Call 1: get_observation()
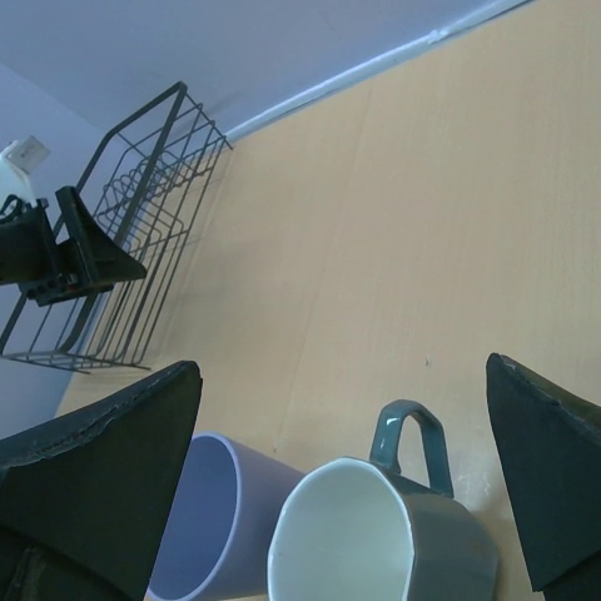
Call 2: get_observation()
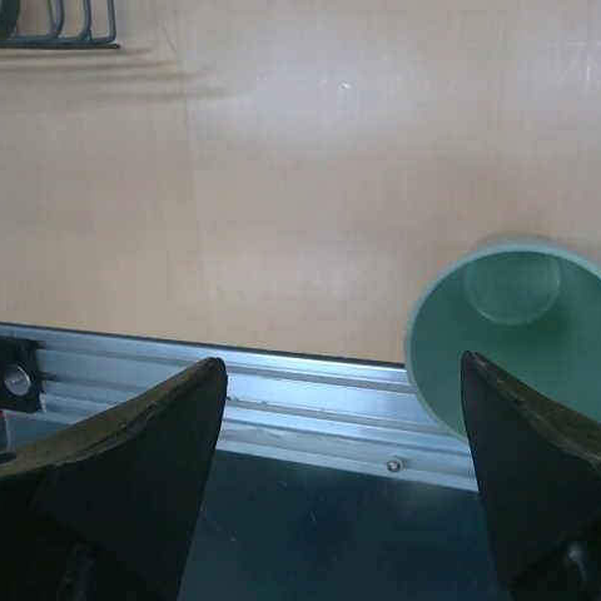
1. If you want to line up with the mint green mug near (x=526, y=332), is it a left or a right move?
Right
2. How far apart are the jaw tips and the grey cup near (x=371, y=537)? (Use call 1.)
Approx. 6.0 inches
